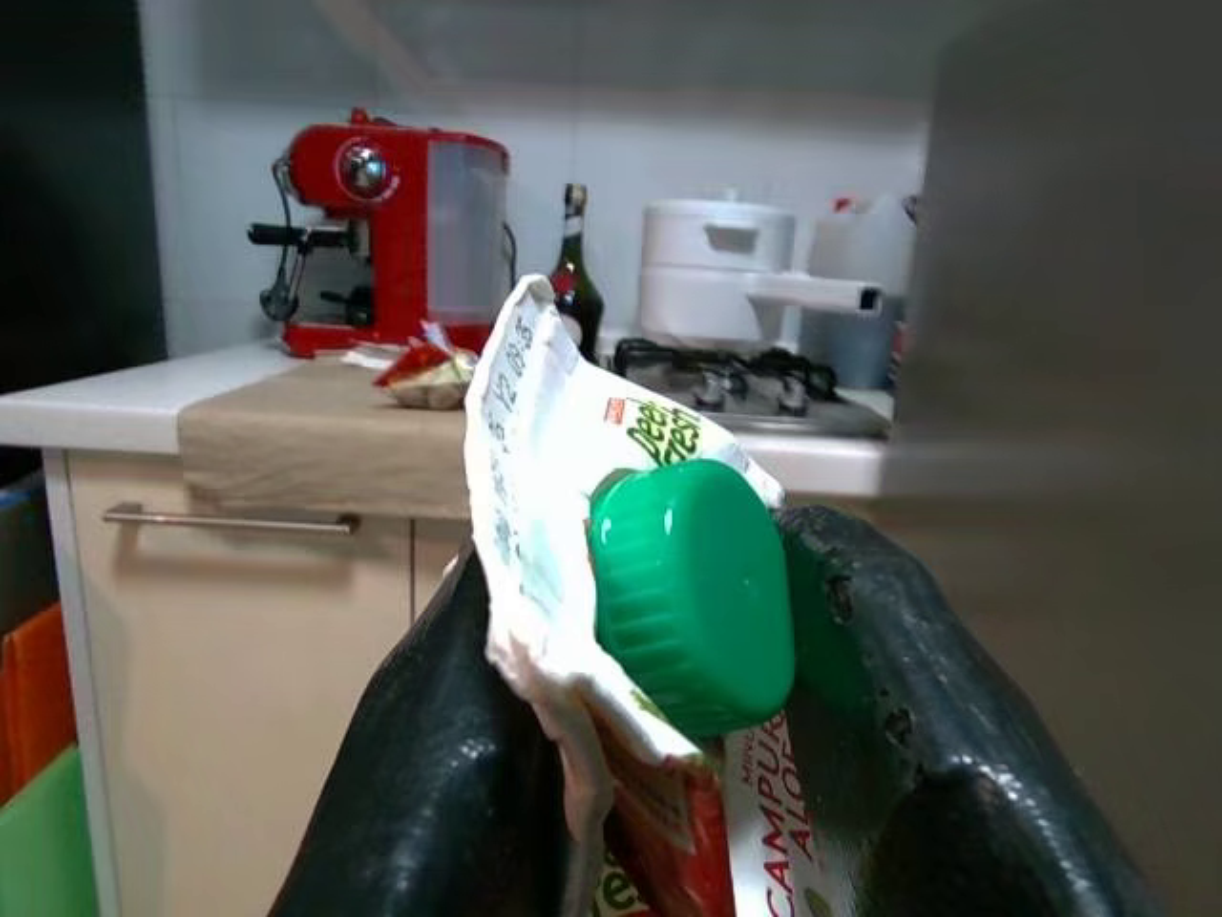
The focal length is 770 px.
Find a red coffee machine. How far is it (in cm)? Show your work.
Position in the image: (384, 230)
Opposite edges: (249, 238), (508, 223)
Size in pixels = sqrt((508 - 249)^2 + (238 - 223)^2) = 259 px
Actual size ≈ 33.0 cm
Distance from the camera = focal length * actual size / size in pixels = 770 * 33.0 / 259 = 98.1 cm
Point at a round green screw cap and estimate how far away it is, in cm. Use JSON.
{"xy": [669, 612], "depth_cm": 7.0}
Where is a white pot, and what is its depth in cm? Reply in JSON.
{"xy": [724, 260], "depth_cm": 88.2}
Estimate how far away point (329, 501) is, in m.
0.61
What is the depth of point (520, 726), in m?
0.06
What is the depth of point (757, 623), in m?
0.08
